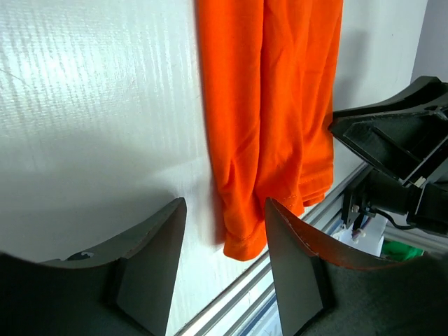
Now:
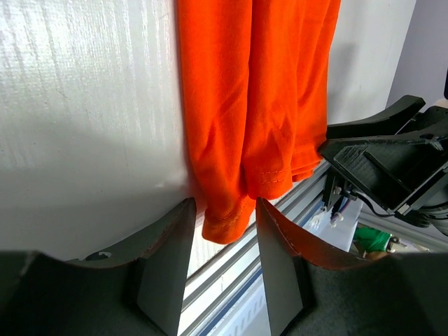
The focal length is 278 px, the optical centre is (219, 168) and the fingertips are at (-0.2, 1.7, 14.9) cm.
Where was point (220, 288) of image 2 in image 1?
[248, 302]
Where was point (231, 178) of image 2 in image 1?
[247, 204]
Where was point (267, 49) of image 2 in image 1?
[274, 103]
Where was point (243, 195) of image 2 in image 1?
[260, 220]
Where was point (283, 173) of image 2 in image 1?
[291, 200]
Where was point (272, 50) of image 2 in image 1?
[278, 103]
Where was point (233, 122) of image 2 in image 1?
[247, 161]
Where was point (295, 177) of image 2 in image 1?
[306, 202]
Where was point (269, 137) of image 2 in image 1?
[277, 170]
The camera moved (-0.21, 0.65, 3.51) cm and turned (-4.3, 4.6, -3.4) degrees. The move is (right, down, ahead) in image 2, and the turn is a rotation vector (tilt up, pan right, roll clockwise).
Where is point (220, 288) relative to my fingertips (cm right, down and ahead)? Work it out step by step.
In image 1: (248, 302)
Lens distortion: small, but the parallax is too slight for a reliable depth
Depth by eye ~ 21.3 cm
Right of the camera ~ 0.2 cm
Down from the camera ~ 9.3 cm
From the fingertips = (right, down, depth) - fingertips = (0.2, 9.3, 21.3) - (-0.2, 1.7, 14.9) = (0.4, 7.6, 6.4) cm
Between the fingers? no
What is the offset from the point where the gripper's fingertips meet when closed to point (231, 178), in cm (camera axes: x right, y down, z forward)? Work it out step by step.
In image 1: (247, 204)
Lens distortion: small
Corrected for the turn = (247, 204) rotated by (4.3, -4.6, 3.4) degrees = (223, 184)
Parallax in x = 223 - 231 = -8 px, too small to triangulate
Depth by eye ~ 15.2 cm
Right of the camera = (x - centre x) * depth / focal length = (231 - 219) * 15.2 / 278 = 0.7 cm
Down from the camera = (y - centre y) * depth / focal length = (178 - 168) * 15.2 / 278 = 0.5 cm
From the fingertips = (right, down, depth) - fingertips = (0.7, 0.5, 15.2) - (-0.2, 1.7, 14.9) = (0.9, -1.2, 0.3) cm
Between the fingers? maybe
